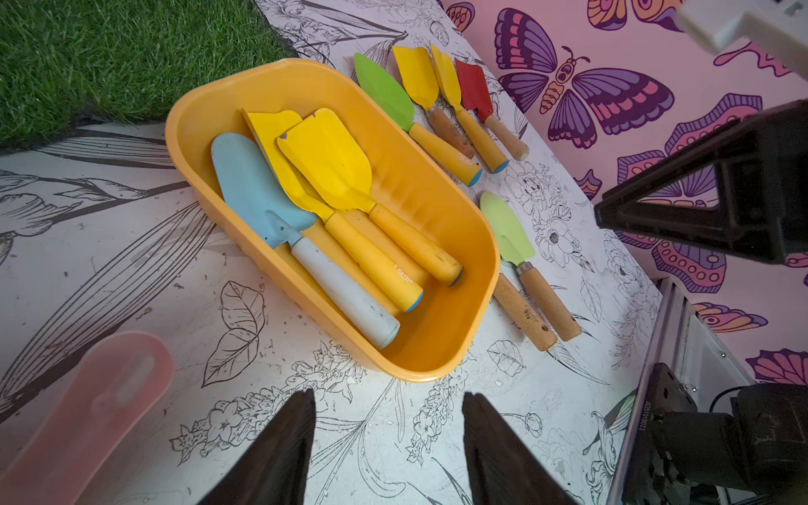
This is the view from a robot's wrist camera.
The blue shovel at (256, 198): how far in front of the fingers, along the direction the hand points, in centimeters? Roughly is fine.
Approximately 14 centimeters.
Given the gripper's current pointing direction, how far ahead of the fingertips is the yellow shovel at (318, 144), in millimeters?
Approximately 198 millimeters.
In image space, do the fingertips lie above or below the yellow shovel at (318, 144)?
The fingertips appear below the yellow shovel at (318, 144) in the photo.
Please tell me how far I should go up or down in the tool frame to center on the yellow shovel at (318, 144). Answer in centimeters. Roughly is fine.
Shift 5 centimeters up.
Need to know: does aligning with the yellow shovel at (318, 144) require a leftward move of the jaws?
Yes.
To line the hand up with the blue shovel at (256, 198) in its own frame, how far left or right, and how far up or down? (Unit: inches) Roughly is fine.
Move the gripper 4 inches left and 1 inch up.
